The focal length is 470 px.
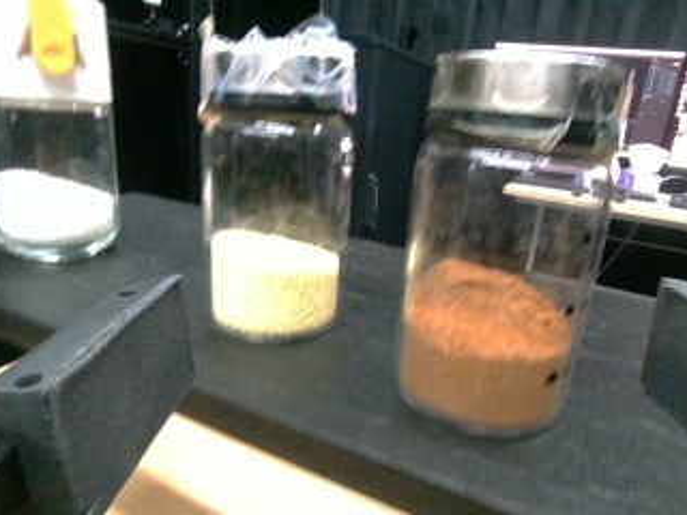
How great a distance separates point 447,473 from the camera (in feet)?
0.407

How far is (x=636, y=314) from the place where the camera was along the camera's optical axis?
9.42 inches

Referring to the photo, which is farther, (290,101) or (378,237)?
(378,237)

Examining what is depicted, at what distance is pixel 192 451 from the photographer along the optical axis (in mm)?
427

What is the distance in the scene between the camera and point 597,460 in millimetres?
132

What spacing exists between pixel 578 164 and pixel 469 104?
32 millimetres

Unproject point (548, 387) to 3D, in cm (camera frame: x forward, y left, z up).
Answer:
(13.4, -6.1, -3.9)

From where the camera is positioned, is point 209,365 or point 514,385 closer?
point 514,385

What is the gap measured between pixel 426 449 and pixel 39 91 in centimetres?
22.9

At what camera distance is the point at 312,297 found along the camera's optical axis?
0.608 ft

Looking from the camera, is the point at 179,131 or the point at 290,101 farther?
the point at 179,131

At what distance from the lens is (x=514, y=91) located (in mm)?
110

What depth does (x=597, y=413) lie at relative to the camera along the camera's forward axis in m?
0.154

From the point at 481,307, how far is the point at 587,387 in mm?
75

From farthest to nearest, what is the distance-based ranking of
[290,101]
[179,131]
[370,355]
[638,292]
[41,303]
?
[638,292] > [179,131] > [41,303] > [370,355] > [290,101]

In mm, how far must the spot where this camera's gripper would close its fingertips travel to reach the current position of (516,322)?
37

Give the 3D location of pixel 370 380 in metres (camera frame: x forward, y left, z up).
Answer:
(0.165, -0.010, -0.044)

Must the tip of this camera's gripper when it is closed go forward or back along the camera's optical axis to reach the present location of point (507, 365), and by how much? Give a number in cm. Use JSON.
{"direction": "forward", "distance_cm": 1.9}

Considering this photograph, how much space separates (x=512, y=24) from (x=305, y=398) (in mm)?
2068

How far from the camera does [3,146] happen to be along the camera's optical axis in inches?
9.15

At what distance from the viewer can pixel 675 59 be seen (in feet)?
4.640

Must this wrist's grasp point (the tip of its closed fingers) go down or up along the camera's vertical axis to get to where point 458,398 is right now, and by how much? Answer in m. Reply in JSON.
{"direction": "down", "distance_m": 0.036}

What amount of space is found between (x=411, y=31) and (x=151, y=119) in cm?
122.4

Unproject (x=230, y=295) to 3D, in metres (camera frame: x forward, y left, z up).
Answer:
(0.183, 0.043, -0.014)

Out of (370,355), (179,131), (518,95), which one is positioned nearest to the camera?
(518,95)

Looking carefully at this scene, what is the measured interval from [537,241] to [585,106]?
35mm

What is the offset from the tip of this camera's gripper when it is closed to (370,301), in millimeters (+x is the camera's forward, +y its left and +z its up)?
(120, 2, -15)
